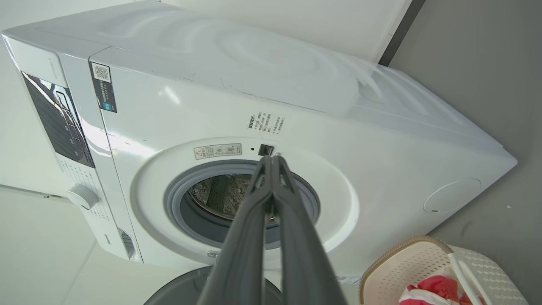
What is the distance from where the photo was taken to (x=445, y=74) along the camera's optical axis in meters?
0.58

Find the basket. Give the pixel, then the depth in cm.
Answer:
(402, 264), 48.4 cm

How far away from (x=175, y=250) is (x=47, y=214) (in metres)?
1.17

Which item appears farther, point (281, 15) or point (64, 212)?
point (64, 212)

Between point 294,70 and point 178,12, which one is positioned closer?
point 294,70

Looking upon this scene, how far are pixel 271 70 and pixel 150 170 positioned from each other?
283mm

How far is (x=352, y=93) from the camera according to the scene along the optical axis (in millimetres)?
393

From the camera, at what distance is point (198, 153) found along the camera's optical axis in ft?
1.18

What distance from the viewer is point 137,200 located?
1.430 feet

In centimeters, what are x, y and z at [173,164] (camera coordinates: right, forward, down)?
(-17.1, 37.4, 2.5)

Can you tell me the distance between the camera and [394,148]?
333 millimetres

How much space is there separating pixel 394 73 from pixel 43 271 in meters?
1.74

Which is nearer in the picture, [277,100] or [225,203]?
[277,100]

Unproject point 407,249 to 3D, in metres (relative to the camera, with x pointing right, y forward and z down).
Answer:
(0.297, 0.440, 0.215)

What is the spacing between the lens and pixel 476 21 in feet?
1.64

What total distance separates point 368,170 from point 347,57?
1.629ft

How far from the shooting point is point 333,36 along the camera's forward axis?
76.1cm

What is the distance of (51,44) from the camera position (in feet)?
0.80
